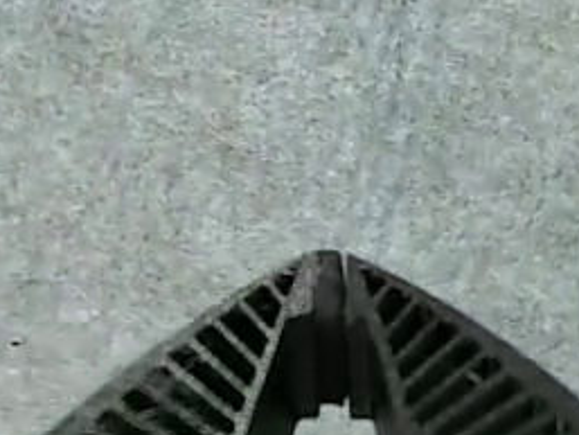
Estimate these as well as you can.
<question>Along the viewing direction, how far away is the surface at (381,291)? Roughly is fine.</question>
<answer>About 0.12 m</answer>
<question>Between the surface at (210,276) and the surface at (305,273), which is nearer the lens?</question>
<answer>The surface at (305,273)</answer>
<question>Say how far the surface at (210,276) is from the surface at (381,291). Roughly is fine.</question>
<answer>About 0.21 m</answer>
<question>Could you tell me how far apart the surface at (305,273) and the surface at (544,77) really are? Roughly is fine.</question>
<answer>About 0.21 m</answer>
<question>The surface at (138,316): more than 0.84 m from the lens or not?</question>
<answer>No</answer>
